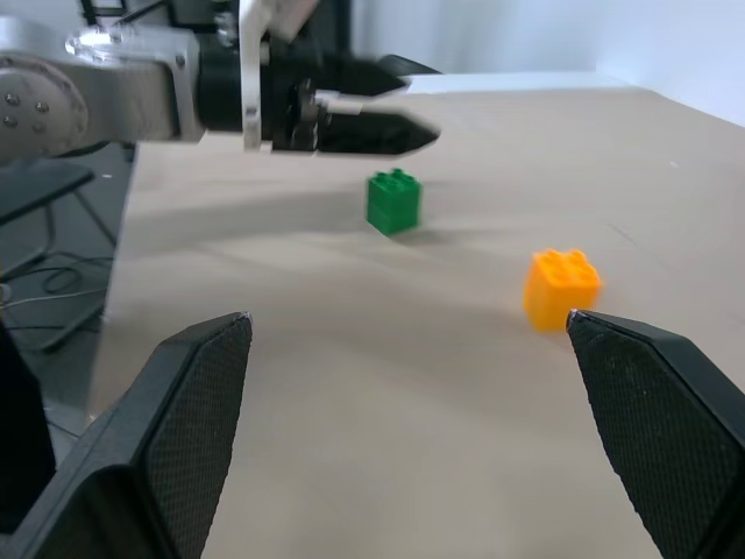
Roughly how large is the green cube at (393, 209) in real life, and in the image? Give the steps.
Real span ~ 4.8 cm
Edges: (392, 234), (395, 169)
Apparent span = sqrt((395 - 392)**2 + (234 - 169)**2) = 65 px
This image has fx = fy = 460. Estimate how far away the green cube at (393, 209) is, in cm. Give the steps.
Distance = focal length * real span / apparent span = 460 * 4.8 / 65 = 34.0 cm
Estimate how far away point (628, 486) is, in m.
0.080
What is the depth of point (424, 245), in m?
0.339
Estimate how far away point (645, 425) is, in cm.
7.4
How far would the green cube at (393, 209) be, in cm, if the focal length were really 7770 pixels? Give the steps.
Distance = focal length * real span / apparent span = 7770 * 4.8 / 65 = 573.8 cm
